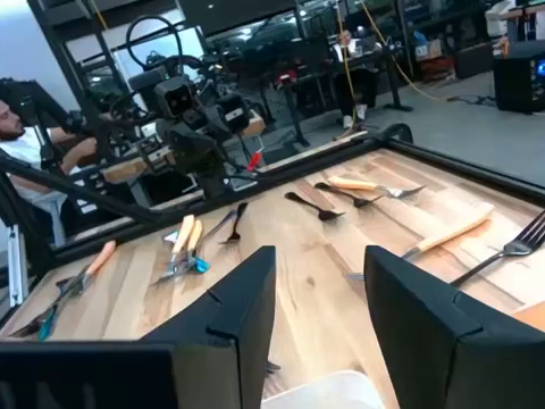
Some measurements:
Range to the spot at pixel x=453, y=234? I need it in m. Just the number.
0.377
How distant is the spot at pixel x=453, y=234 from the spot at pixel x=208, y=252? I need it in m. Just the number.
0.325
When you look at this photo, can you tell me which of the two, the spot at pixel x=218, y=248 or the spot at pixel x=412, y=322, is positioned farther away from the camera that took it?
spot at pixel x=218, y=248
Check whether the spot at pixel x=208, y=252 lies at a greater depth than the spot at pixel x=290, y=333.
Yes
